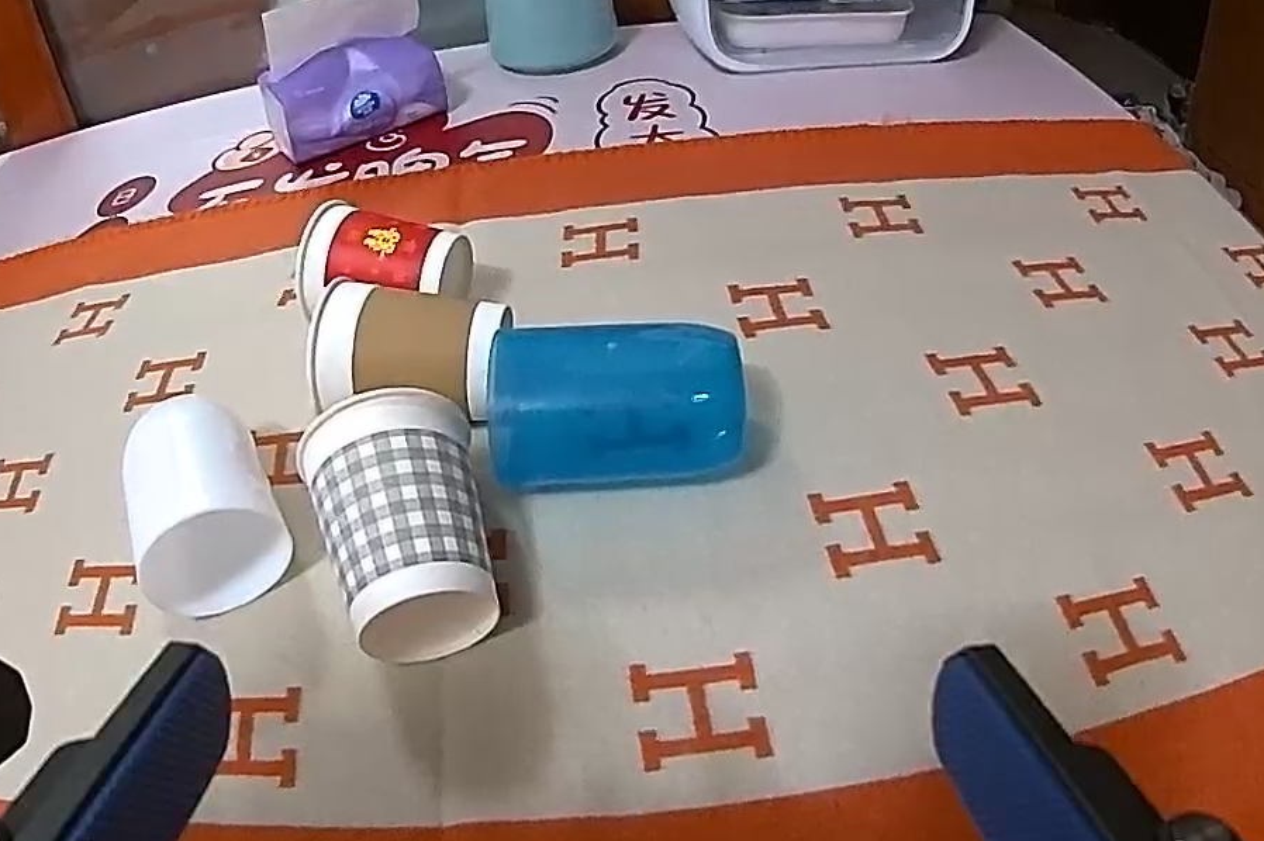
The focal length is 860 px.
<question>Someone wants to drag the white cup at (x=207, y=529) to the blue translucent cup at (x=582, y=402). Do they drag it right or left in the picture?</question>
<answer>right</answer>
<question>width of the blue translucent cup at (x=582, y=402) less than 1.4 inches?</question>
<answer>no</answer>
<question>Down or up: in the picture, where is the blue translucent cup at (x=582, y=402) compared with the white cup at (x=207, y=529)?</question>
<answer>up</answer>
